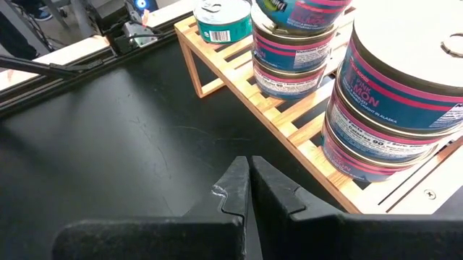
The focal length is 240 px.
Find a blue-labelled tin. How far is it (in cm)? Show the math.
Location: (293, 53)
Endpoints: (253, 33), (329, 53)
Apparent size = sqrt((329 - 253)^2 + (53 - 33)^2) = 79 px
Real size: about 7.5 cm
Depth = focal length * real size / apparent size = 240 * 7.5 / 79 = 22.8 cm
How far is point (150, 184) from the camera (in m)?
0.409
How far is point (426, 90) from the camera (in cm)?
11.0
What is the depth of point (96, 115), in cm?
51.6
